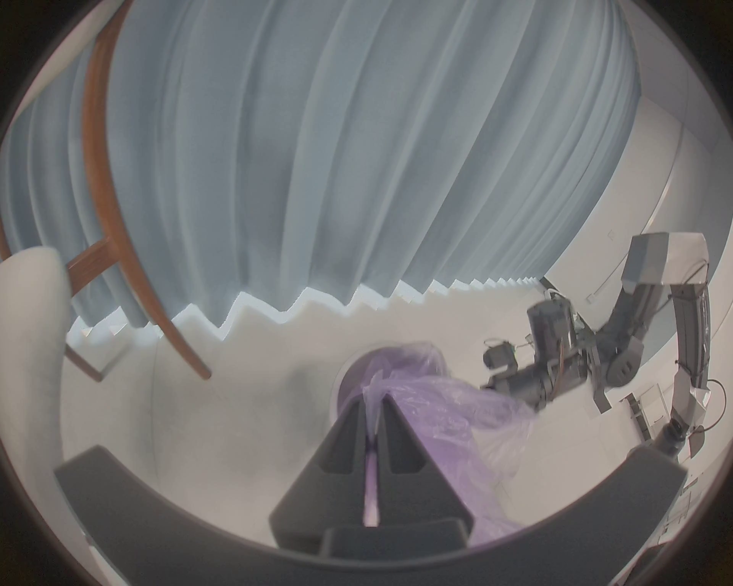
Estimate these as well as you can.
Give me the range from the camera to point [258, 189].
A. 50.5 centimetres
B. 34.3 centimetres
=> B
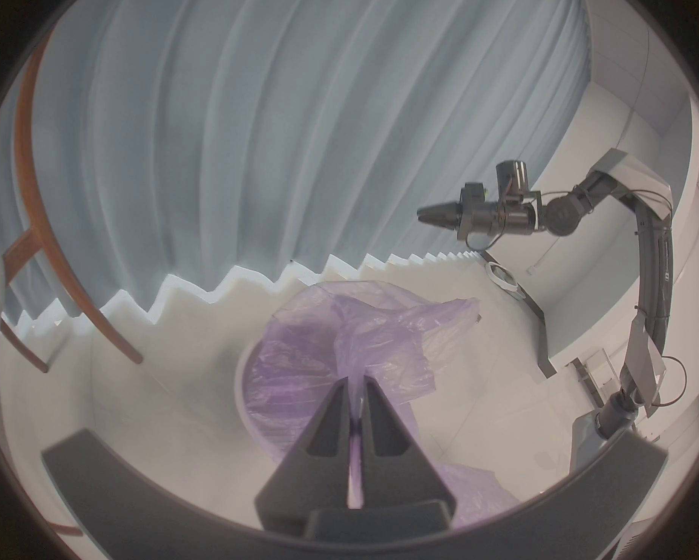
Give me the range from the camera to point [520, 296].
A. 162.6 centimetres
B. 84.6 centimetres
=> A
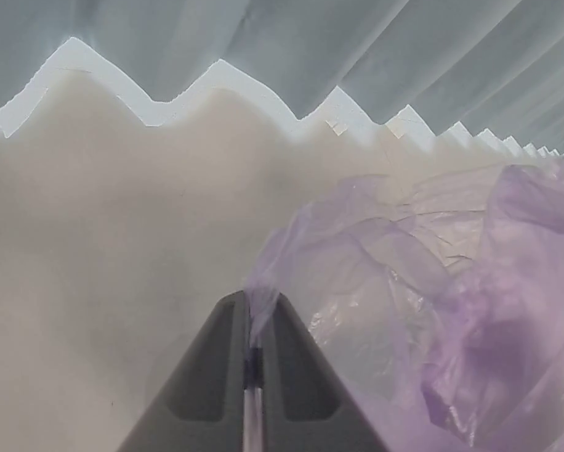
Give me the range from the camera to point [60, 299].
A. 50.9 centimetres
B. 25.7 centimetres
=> B
